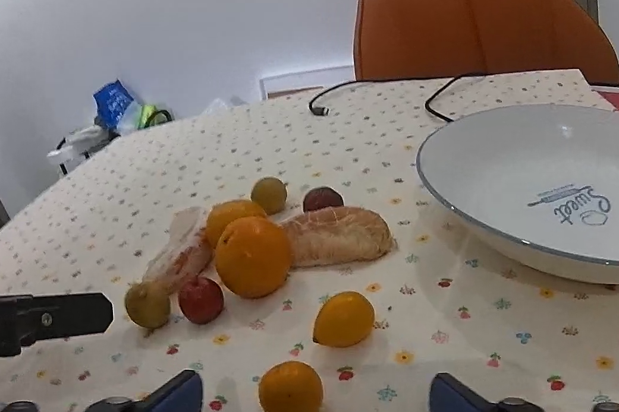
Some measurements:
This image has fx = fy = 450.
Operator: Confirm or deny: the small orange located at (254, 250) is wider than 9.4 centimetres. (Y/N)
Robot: N.
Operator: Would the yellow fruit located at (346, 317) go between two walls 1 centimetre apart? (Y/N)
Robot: N.
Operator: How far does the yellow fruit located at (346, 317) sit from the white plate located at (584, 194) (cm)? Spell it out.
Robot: Eighteen centimetres.
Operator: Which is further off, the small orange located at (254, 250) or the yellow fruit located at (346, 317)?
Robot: The small orange.
